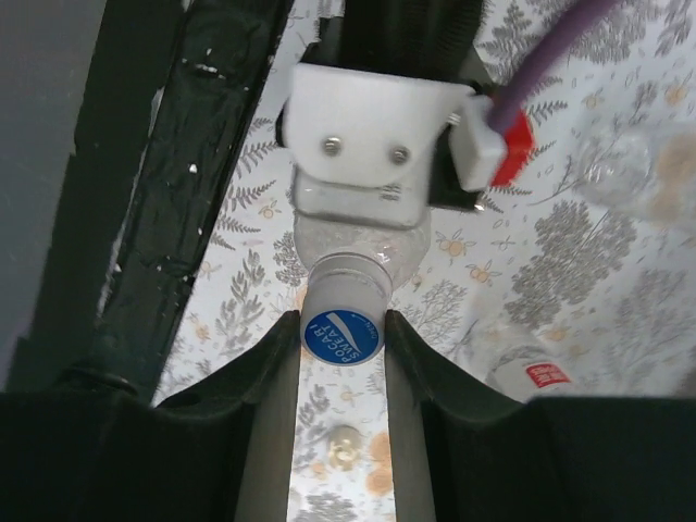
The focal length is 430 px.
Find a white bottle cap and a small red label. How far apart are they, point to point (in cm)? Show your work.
White bottle cap: pixel (349, 288), depth ≈ 13.1 cm
Small red label: pixel (545, 374), depth ≈ 29.7 cm
Offset across the image ≈ 15.4 cm
Depth offset = 29.7 - 13.1 = 16.6 cm
Total distance = sqrt(offset across the image^2 + depth offset^2) = sqrt(15.4^2 + 16.6^2) = 22.6 cm
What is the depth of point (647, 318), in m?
0.39
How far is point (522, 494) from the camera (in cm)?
2.9
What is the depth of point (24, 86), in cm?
32.7
